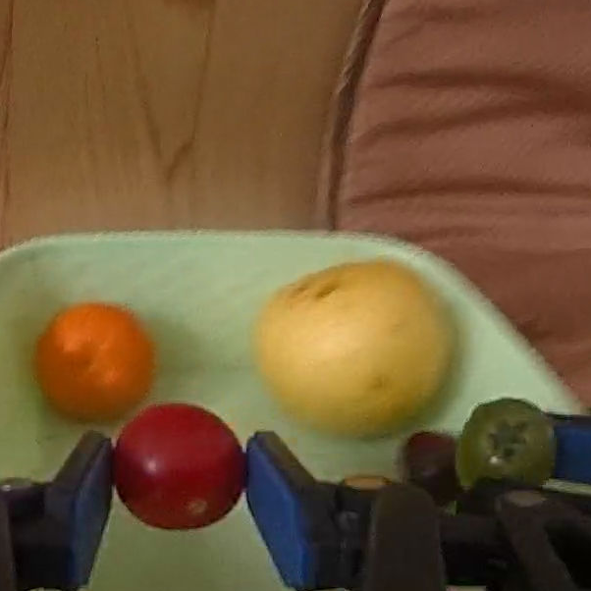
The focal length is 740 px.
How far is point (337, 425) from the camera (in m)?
0.22
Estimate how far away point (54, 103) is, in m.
0.31
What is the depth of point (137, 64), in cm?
31.2
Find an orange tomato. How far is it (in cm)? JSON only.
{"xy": [92, 351], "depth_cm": 22.6}
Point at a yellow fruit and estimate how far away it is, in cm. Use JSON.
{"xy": [354, 348], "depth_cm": 21.6}
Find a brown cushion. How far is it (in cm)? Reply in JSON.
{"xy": [545, 59], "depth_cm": 35.6}
